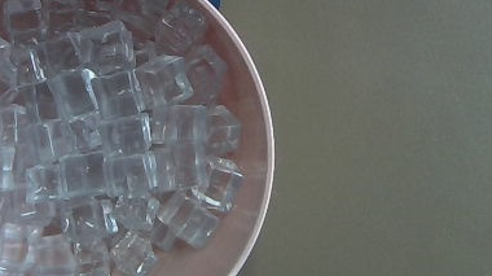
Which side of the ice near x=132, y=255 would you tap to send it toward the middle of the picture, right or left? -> Left.
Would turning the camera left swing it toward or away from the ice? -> Toward.
